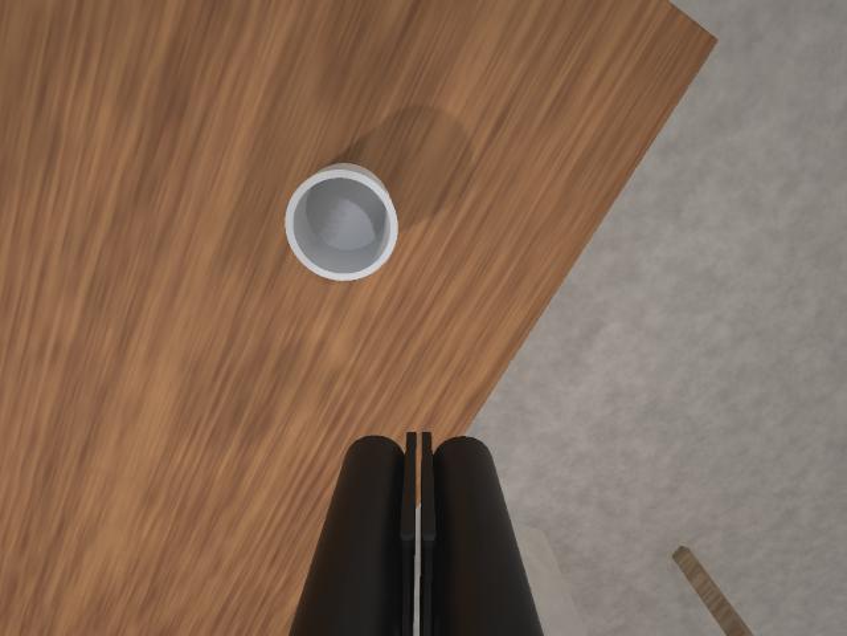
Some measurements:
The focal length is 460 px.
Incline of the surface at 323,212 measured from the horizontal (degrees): 0
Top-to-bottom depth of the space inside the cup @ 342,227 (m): 0.059
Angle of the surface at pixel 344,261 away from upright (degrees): 1
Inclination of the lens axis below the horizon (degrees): 66
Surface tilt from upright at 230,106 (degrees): 90
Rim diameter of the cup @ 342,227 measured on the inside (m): 0.064
